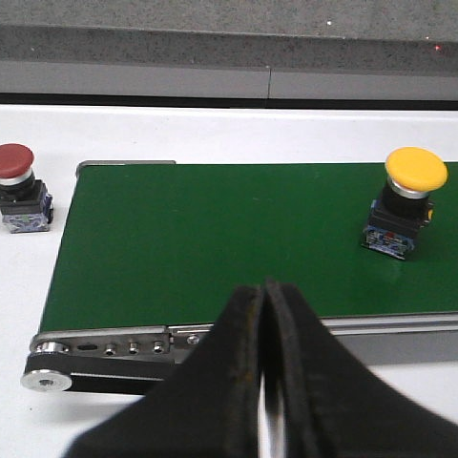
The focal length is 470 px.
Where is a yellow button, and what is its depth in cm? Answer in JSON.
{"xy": [414, 167], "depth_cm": 30.1}
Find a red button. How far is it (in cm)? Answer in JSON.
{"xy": [7, 161], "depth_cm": 37.2}
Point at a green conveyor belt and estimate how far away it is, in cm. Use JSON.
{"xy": [161, 238], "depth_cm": 33.8}
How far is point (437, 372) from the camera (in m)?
0.353
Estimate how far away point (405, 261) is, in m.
0.337
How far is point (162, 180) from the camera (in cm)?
37.7
